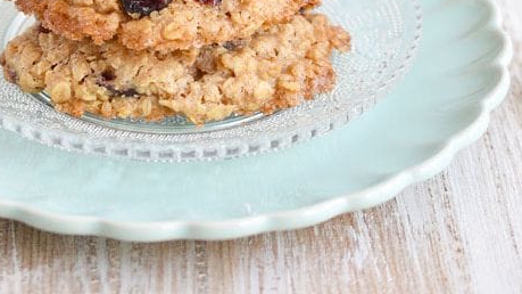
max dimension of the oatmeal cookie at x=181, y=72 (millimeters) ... 83
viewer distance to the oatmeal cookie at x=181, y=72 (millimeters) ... 479
